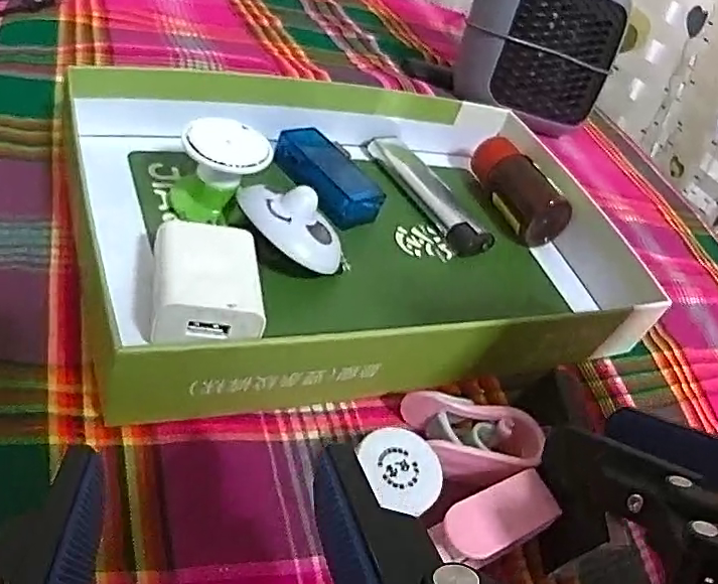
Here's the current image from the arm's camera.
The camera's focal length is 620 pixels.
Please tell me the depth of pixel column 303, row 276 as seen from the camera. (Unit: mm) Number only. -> 227
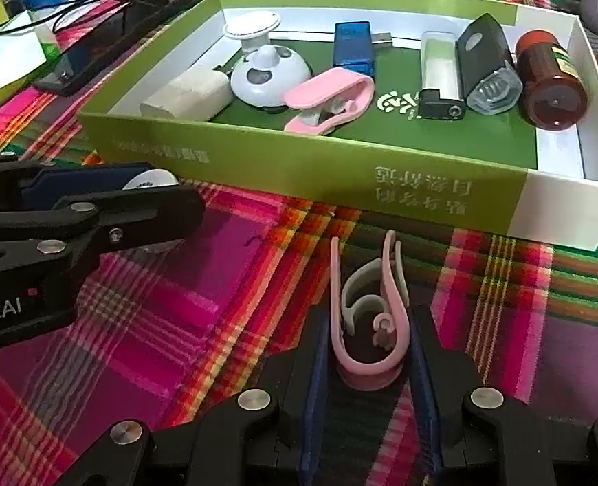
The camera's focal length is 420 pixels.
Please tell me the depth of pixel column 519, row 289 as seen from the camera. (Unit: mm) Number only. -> 131
